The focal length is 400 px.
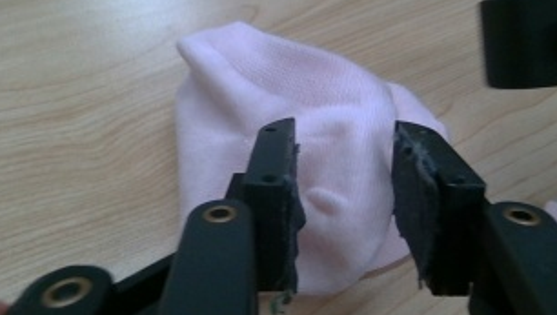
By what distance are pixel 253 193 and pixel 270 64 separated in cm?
5.6

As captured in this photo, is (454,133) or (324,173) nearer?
(324,173)

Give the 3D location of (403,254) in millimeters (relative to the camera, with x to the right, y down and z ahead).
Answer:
(42, 32, 131)

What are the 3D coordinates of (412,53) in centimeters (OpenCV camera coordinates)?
(6.5, -5.1, 18.7)

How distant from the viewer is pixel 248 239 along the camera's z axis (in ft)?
0.22

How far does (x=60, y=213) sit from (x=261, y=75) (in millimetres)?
79

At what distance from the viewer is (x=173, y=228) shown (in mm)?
130

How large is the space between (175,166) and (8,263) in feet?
0.18

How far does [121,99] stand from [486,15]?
0.431 ft

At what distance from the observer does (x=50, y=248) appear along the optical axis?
0.414 feet

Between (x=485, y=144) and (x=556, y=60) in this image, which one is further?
(x=485, y=144)

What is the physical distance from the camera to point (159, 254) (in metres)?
0.13

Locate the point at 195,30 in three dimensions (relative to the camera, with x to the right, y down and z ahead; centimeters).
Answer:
(-3.8, -5.9, 18.4)

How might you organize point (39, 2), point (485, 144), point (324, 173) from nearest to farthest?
point (324, 173) → point (485, 144) → point (39, 2)

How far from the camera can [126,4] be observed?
0.19 m

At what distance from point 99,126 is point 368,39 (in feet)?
0.41

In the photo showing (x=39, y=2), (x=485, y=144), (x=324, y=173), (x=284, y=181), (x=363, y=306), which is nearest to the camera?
(x=284, y=181)

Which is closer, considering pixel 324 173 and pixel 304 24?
pixel 324 173

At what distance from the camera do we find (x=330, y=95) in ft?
0.36

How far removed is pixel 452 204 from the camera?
0.07m

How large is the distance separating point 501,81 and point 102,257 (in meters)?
0.12

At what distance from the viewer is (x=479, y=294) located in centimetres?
7.2

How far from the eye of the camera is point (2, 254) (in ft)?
0.41
